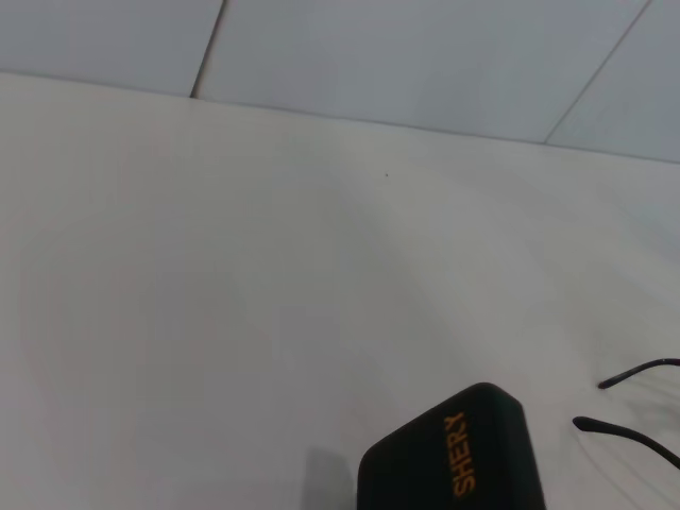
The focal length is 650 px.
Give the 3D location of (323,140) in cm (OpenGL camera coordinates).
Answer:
(-0.7, 8.7, -47.7)

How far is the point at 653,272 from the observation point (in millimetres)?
558

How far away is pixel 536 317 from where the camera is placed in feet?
1.383

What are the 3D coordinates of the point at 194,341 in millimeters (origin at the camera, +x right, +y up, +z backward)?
(-60, -37, -284)

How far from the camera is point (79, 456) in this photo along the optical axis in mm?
225

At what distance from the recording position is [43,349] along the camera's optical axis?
0.250 meters

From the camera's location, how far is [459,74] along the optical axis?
54.0cm

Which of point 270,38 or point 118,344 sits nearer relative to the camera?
point 118,344

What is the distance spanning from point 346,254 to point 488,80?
0.268 metres

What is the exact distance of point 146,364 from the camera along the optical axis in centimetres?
26.5

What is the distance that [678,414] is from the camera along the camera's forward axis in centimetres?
40.9

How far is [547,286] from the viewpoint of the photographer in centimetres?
46.0

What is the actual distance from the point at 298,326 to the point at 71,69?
0.685 feet

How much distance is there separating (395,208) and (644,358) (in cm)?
19.6

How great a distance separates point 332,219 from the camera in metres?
0.403

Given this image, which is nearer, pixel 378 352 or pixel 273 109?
pixel 378 352

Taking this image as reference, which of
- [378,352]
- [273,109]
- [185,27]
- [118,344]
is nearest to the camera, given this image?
[118,344]

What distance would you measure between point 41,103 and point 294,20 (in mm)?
165

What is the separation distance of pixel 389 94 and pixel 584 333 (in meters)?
0.235

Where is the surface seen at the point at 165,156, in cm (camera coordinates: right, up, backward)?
(-9.7, 5.9, -37.6)

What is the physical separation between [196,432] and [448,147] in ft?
1.277

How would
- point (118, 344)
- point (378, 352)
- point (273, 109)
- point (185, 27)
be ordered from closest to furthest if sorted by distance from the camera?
point (118, 344)
point (378, 352)
point (185, 27)
point (273, 109)

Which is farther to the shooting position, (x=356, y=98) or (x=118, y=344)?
(x=356, y=98)
